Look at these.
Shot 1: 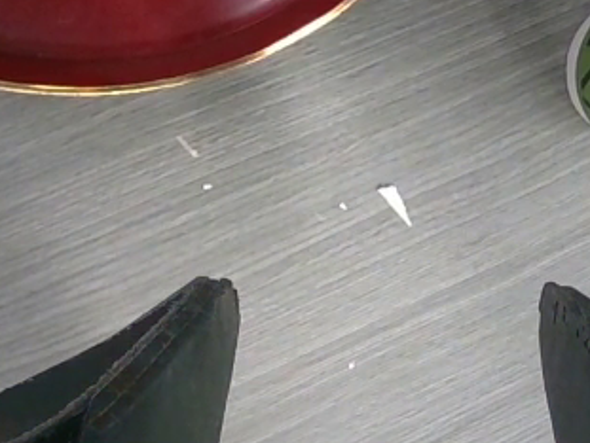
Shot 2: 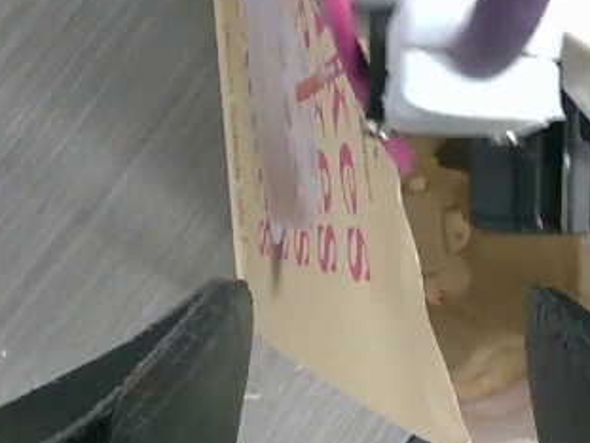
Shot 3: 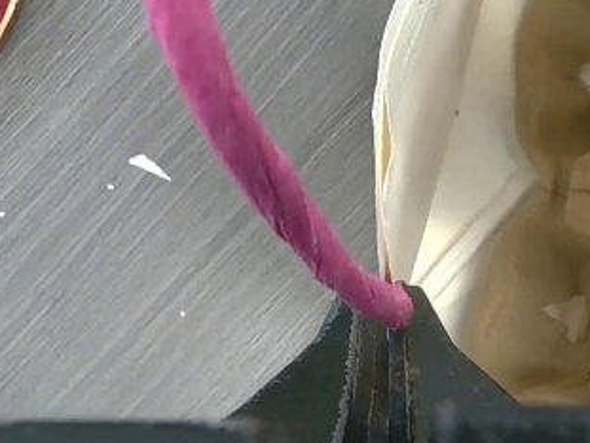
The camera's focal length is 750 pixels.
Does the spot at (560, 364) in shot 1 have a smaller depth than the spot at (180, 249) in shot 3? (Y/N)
Y
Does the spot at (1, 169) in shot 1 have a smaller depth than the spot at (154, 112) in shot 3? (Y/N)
Y
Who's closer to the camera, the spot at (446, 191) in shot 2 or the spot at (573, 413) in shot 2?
the spot at (573, 413) in shot 2
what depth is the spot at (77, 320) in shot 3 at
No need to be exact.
~396 mm
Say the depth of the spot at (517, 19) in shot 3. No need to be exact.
~346 mm
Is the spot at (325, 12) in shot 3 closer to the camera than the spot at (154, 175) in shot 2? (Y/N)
Y
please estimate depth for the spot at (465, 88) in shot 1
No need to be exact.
~306 mm
